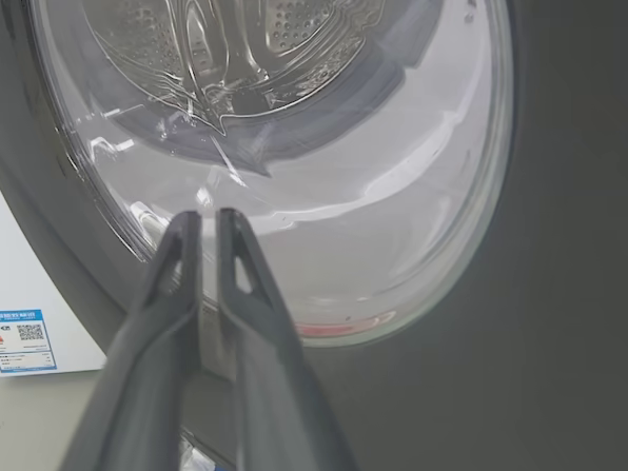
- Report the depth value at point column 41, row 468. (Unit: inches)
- Approximately 21.8 in.
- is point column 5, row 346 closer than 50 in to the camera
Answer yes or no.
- Yes.
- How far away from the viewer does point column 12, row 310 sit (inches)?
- Approximately 21.3 in.
